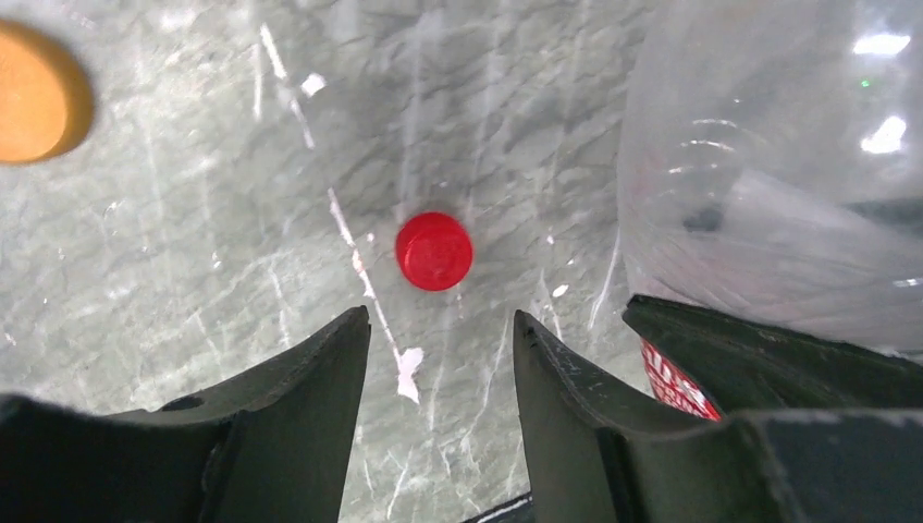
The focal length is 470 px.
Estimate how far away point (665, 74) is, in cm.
19.2
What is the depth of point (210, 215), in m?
0.17
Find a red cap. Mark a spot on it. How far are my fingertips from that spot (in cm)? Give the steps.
Where the fingertips would meet: pixel (441, 319), depth ≈ 14.9 cm
Red cap: pixel (433, 247), depth ≈ 18.8 cm
Ahead = object depth - fingertip depth = 18.8 - 14.9 = 3.9 cm
Right of the fingertips ≈ -0.5 cm
Down from the fingertips ≈ -2.4 cm
Straight-line distance = √(ahead² + right² + down²) = √(3.9² + (-0.5)² + (-2.4)²) = 4.6 cm
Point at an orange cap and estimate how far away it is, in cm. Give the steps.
Location: (46, 97)
Edges: (46, 37), (46, 158)
Apparent size = 158 - 37 = 121 px
Actual size ≈ 3.4 cm
Distance from the camera = focal length × actual size / apparent size = 470 × 3.4 / 121 = 13.2 cm
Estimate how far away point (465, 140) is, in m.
0.19
